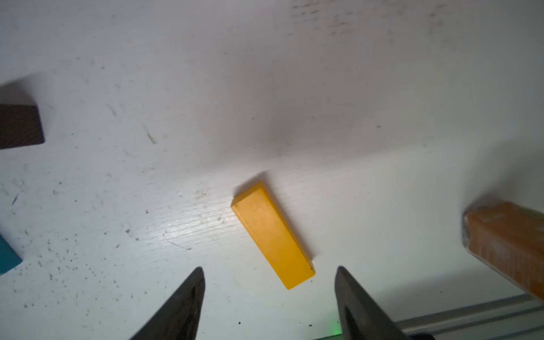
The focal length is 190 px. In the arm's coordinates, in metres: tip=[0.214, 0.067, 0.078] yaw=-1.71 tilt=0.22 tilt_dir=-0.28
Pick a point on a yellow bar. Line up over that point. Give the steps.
Yellow bar: at (255, 209)
Going straight down, the gripper lands at: (269, 217)
Gap right in the image ≈ -0.011 m
Gap up in the image ≈ 0.007 m
Image right, in the arm's axes = (cos(yaw), sin(yaw)) = (cos(-1.71), sin(-1.71)) = (-0.139, -0.990)
Image up, in the arm's axes = (-sin(yaw), cos(yaw)) = (0.990, -0.139)
Move = gap right × image right + gap up × image up = -0.011 × (-0.139, -0.990) + 0.007 × (0.990, -0.139) = (0.008, 0.010) m
Goal = tip + move = (0.214, 0.067) + (0.008, 0.010) = (0.222, 0.077) m
Distance to move = √(0.008² + 0.010²) = 0.013 m
Already lined up (within 0.02 m)? 0.013 < 0.02, so yes
